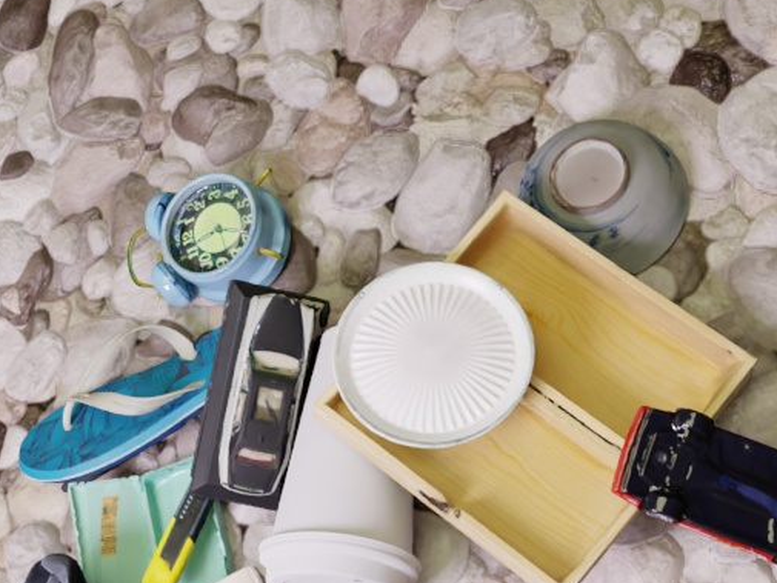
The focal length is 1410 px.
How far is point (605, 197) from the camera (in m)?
1.15
